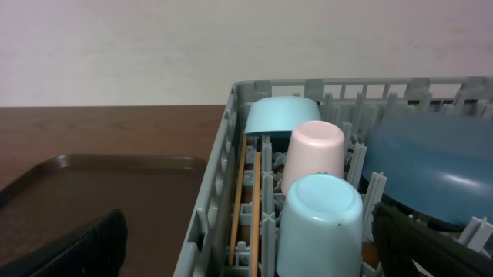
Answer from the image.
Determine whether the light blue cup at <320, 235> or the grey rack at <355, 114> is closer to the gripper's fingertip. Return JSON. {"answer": "light blue cup"}
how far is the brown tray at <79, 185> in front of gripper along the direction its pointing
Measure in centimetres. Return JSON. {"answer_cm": 24.0}
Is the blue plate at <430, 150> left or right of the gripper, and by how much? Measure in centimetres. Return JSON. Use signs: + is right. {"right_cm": 18.7}
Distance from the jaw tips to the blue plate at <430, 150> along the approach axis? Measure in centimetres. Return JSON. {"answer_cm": 15.2}
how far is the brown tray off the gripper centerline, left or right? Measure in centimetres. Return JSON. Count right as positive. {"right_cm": -25.3}
